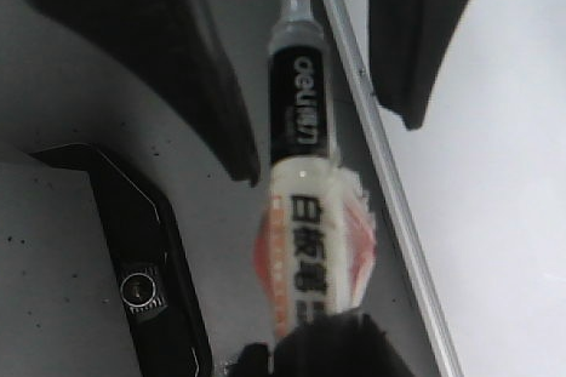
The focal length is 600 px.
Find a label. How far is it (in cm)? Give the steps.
Location: (298, 112)
Edges: (270, 105), (325, 103)
Apparent span = sqrt((325 - 270)**2 + (105 - 103)**2) = 55 px
True span ~ 1.2 cm
Depth = focal length * true span / apparent span = 600 * 1.2 / 55 = 13.1 cm
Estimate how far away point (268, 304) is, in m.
1.078
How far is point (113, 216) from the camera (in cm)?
92.7
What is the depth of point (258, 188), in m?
1.108
